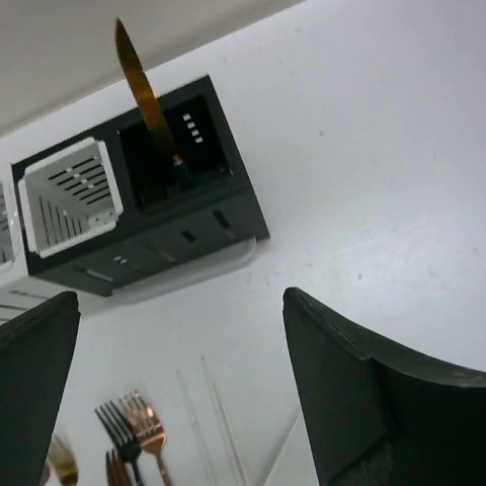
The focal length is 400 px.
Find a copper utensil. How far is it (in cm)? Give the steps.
Position in the image: (142, 415)
Opposite edges: (141, 444), (164, 432)
Size in pixels = sqrt((164 - 141)**2 + (444 - 432)**2) = 26 px
Real size ~ 2.6 cm
Depth = focal length * real size / size in pixels = 400 * 2.6 / 26 = 40.0 cm
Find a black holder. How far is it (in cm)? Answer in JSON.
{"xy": [173, 223], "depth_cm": 29.6}
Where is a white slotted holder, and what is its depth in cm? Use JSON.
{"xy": [72, 205], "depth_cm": 39.9}
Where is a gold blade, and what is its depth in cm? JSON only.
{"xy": [150, 110], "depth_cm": 29.6}
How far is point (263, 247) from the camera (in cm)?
39.9
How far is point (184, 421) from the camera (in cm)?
37.8
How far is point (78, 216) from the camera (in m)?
0.412
